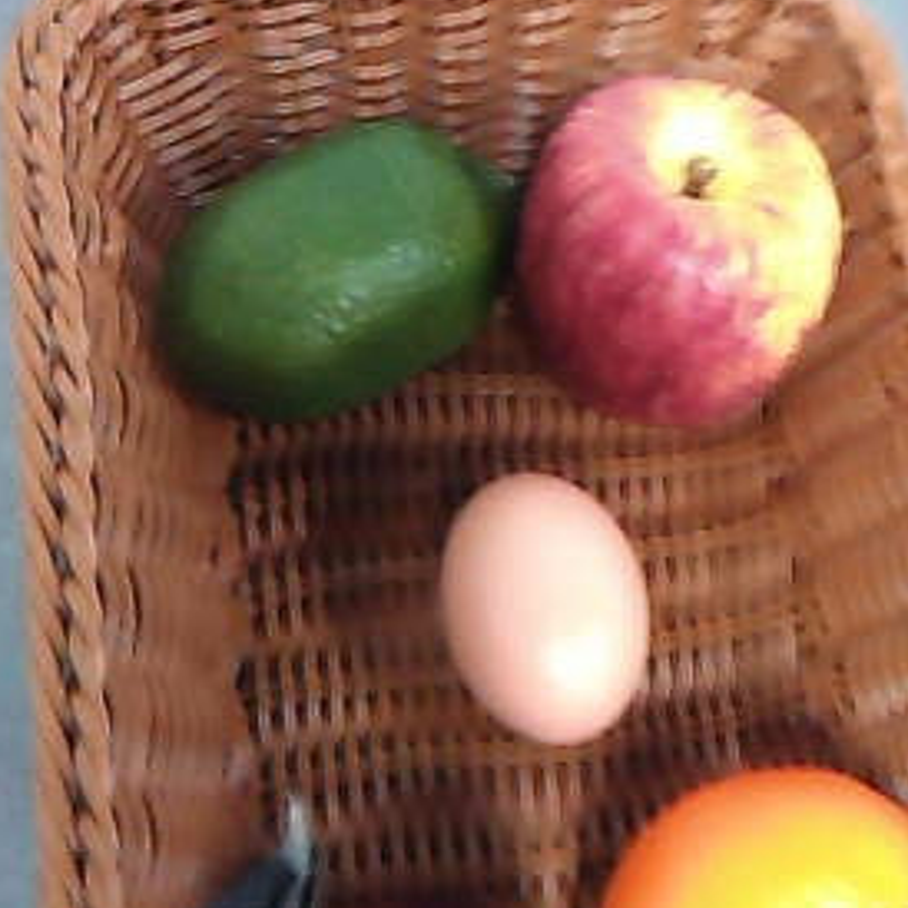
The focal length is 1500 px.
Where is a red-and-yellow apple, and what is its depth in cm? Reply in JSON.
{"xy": [677, 223], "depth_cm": 30.6}
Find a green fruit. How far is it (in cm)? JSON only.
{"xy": [346, 263], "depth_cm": 30.8}
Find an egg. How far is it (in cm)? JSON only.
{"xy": [545, 611], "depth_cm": 30.7}
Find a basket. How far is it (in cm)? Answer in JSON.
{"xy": [230, 571], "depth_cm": 33.3}
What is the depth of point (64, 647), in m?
0.273
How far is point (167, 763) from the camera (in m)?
0.288
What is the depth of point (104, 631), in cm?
27.6
